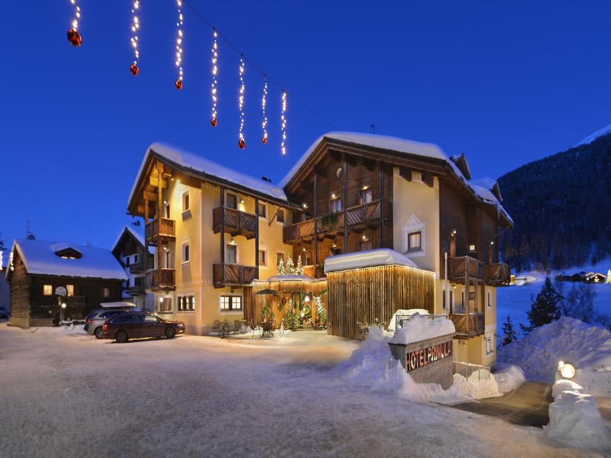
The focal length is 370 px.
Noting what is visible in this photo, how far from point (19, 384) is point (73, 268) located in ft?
92.8

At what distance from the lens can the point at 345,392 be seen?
28.1ft

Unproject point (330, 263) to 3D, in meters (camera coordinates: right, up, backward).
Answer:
(1.26, -1.73, -18.40)

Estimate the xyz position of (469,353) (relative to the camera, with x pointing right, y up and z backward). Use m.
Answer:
(10.31, -7.86, -23.46)

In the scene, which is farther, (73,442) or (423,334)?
(423,334)

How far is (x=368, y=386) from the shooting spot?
911 cm

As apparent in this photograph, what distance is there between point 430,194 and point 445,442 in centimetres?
1566

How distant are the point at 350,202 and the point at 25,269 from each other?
2977 cm

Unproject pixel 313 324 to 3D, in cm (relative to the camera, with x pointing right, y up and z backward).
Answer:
(49, -599, -2301)

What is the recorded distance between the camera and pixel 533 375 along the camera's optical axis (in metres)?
26.7

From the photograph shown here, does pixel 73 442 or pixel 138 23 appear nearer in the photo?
pixel 73 442

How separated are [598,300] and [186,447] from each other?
68.2 m

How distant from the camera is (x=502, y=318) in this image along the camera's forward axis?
184ft

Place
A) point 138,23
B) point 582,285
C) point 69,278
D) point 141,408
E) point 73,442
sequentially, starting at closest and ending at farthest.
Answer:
point 73,442 → point 141,408 → point 138,23 → point 69,278 → point 582,285

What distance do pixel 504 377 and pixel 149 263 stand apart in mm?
27975

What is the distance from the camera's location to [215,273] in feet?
72.5

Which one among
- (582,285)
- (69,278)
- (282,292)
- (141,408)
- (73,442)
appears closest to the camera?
(73,442)

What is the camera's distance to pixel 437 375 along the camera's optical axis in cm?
1236

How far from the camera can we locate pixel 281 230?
2703 centimetres

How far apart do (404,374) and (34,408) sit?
814 centimetres

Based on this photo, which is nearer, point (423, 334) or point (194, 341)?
point (423, 334)

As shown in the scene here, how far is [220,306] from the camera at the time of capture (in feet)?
74.5

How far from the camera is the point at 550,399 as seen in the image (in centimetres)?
1811
